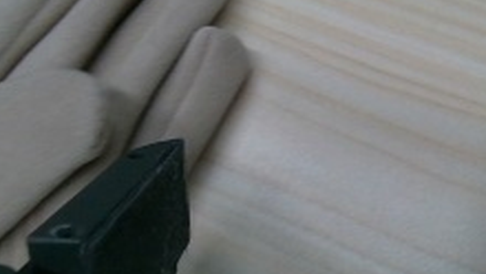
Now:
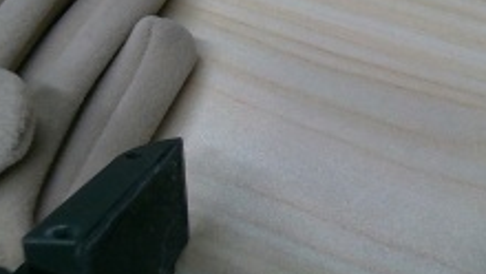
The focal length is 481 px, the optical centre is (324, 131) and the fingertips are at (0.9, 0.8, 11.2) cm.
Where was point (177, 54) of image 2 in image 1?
[233, 63]
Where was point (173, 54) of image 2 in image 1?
[229, 63]
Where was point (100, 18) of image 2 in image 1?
[162, 26]
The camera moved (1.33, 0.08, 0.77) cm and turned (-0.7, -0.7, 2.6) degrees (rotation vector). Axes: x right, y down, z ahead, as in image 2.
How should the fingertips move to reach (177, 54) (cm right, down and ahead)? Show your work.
Same point in image 1: (233, 63)
Lens distortion: small
With the camera's turn undone = (233, 63) rotated by (0.7, 0.7, -2.6) degrees = (236, 61)
Shift in x = 236 − 177 = 59 px
Pixels from centre = 236 − 324 = -88 px
Depth = (focal length × move right − pixels from centre × move ahead) ÷ shift = (481 × 1.33 − (-88) × 0.77) ÷ 59 = (639.73 − (-67.76)) ÷ 59 = 707.49 ÷ 59 = 12.0 cm
Right of the camera = (x − centre x) × depth ÷ focal length = (177 − 324) × 12.0 ÷ 481 = -3.7 cm
Down from the camera = (y − centre y) × depth ÷ focal length = (54 − 131) × 12.0 ÷ 481 = -1.9 cm
From the fingertips = (right, down, depth) − fingertips = (-3.7, -1.9, 12.0) − (0.9, 0.8, 11.2) = (-4.6, -2.7, 0.8) cm
Would closing now pinch that exact spot? no
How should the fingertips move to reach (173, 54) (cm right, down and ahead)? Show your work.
Same point in image 1: (229, 63)
Lens distortion: small
With the camera's turn undone = (229, 63) rotated by (0.7, 0.7, -2.6) degrees = (232, 61)
Shift in x = 232 − 173 = 59 px
Pixels from centre = 232 − 324 = -92 px
Depth = (focal length × move right − pixels from centre × move ahead) ÷ shift = (481 × 1.33 − (-92) × 0.77) ÷ 59 = (639.73 − (-70.84)) ÷ 59 = 710.57 ÷ 59 = 12.0 cm
Right of the camera = (x − centre x) × depth ÷ focal length = (173 − 324) × 12.0 ÷ 481 = -3.8 cm
Down from the camera = (y − centre y) × depth ÷ focal length = (54 − 131) × 12.0 ÷ 481 = -1.9 cm
From the fingertips = (right, down, depth) − fingertips = (-3.8, -1.9, 12.0) − (0.9, 0.8, 11.2) = (-4.7, -2.7, 0.8) cm
Would closing now pinch that exact spot? no
